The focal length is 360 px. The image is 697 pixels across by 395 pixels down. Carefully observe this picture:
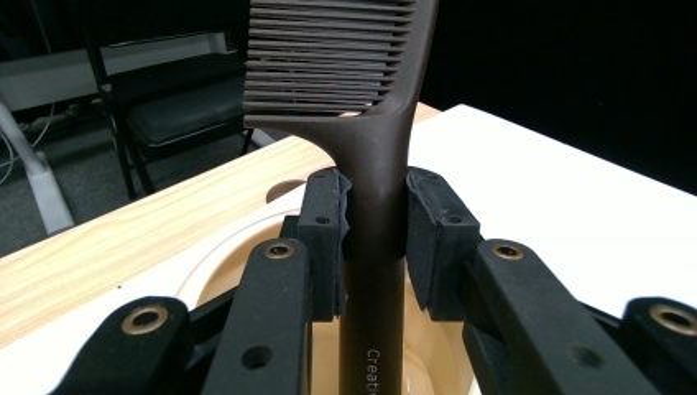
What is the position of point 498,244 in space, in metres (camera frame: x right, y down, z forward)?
(0.032, 0.010, 0.076)

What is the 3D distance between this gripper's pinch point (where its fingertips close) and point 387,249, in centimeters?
1.6

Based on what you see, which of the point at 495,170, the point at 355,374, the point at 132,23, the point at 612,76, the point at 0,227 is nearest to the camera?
the point at 355,374

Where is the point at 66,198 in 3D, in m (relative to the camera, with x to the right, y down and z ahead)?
(-0.961, 0.002, 1.205)

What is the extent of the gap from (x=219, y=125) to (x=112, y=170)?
770 millimetres

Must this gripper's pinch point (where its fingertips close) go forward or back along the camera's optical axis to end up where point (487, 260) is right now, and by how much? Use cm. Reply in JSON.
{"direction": "back", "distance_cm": 4.1}

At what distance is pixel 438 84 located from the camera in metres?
1.214

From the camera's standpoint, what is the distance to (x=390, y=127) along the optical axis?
99mm

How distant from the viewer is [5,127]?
1104 mm

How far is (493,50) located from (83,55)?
4.300 feet

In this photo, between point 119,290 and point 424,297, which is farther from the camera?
point 119,290

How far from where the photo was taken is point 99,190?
1.249m

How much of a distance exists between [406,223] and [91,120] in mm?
1921

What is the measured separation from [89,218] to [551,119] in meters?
1.425

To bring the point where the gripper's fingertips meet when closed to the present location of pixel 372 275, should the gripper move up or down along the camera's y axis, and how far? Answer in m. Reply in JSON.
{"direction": "down", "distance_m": 0.020}

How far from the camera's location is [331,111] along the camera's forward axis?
100 millimetres

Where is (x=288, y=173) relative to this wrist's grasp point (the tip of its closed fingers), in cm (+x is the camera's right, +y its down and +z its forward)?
(-6.8, -2.5, 23.2)

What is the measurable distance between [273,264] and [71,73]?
4.914ft

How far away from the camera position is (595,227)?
27.9 centimetres

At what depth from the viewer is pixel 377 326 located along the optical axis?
10.5cm

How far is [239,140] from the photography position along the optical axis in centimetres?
152.3

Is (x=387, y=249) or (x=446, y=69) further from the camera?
(x=446, y=69)

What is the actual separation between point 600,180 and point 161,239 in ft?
1.268

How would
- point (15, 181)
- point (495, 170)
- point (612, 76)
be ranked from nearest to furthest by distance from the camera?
point (495, 170), point (612, 76), point (15, 181)

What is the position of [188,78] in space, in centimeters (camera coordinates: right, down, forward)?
(-42.6, -31.7, 94.3)

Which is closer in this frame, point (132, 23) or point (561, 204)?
point (561, 204)

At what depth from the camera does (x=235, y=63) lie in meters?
1.032
